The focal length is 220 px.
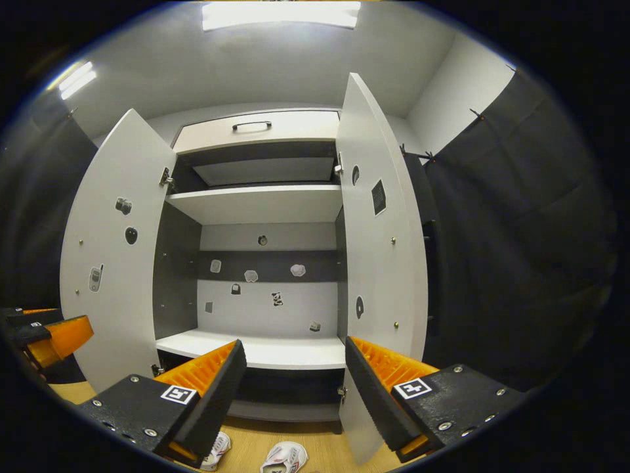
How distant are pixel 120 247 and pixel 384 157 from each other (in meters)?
0.495

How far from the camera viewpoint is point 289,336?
62.8 centimetres

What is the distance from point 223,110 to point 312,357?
8.270 feet

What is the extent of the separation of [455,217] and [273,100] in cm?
215.5

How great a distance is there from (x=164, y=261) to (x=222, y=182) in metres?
0.405

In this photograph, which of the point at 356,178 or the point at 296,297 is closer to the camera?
the point at 356,178

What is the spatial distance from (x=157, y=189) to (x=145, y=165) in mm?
87

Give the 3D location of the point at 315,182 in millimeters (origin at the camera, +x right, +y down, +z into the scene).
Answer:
(5, -228, 768)

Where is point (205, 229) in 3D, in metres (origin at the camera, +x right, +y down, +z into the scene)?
(-0.407, -0.031, 0.705)

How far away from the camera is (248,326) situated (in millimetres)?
625

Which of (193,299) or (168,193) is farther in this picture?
(193,299)

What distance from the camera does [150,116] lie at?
1587 mm

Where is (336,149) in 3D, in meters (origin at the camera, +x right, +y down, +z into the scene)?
(0.068, -0.285, 0.562)

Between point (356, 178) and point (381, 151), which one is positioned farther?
point (356, 178)

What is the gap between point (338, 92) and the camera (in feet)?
5.659

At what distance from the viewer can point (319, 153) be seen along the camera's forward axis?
0.583 meters

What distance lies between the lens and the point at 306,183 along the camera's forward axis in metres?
0.769

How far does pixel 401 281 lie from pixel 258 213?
1.732 feet

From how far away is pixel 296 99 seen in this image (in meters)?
1.833

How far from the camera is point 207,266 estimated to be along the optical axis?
66.9cm

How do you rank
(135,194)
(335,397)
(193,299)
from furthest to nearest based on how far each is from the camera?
(193,299), (335,397), (135,194)

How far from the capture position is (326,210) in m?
0.638

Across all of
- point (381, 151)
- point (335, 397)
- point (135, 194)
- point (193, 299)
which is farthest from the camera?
point (193, 299)
